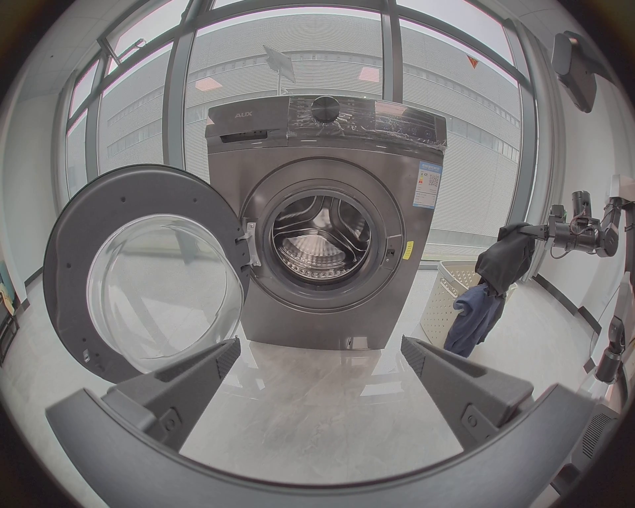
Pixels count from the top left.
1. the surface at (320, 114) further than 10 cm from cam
Yes
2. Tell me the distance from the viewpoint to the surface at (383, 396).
48.2 cm
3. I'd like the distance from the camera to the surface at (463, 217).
117.5 cm
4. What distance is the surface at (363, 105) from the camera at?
29.2 cm
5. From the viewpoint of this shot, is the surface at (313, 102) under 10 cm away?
No
